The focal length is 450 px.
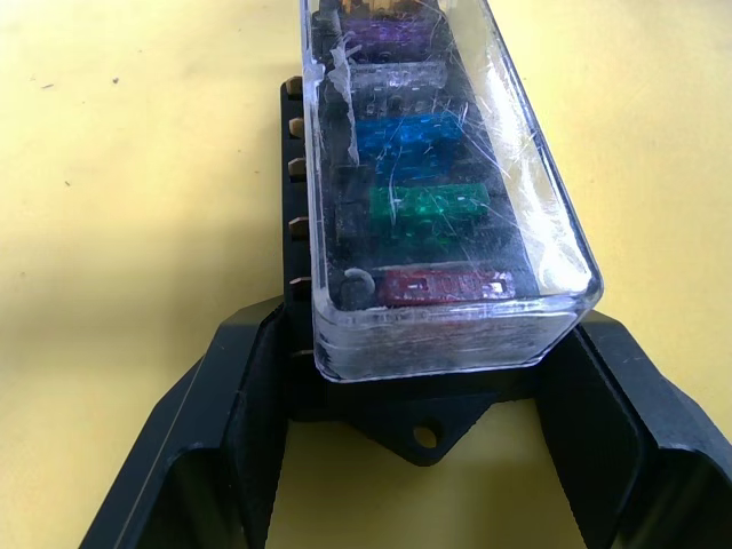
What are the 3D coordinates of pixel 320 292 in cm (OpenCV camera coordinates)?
(-0.6, 0.3, 6.2)

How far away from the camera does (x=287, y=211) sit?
0.095m

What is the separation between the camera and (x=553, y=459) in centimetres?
8.4

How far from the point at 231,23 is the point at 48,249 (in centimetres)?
10.2

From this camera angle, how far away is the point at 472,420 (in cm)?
7.8

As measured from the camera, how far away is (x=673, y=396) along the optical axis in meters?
0.061

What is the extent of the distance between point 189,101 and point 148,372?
88 mm

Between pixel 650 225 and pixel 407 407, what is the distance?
8.2 centimetres

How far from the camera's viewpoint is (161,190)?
0.122 metres

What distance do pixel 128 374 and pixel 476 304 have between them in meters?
0.076

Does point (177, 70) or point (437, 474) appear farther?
point (177, 70)

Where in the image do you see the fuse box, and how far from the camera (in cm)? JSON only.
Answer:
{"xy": [390, 418], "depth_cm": 7.7}

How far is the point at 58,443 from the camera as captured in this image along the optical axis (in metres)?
0.089

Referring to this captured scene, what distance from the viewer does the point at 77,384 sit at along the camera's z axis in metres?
0.096

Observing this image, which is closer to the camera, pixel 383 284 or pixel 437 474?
pixel 383 284

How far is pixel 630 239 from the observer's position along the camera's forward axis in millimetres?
111

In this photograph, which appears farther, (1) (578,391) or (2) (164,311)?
(2) (164,311)

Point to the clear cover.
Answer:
[519,207]

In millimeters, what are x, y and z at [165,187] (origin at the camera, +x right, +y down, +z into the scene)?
(-55, -23, 123)

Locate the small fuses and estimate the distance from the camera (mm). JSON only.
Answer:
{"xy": [429, 207], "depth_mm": 72}
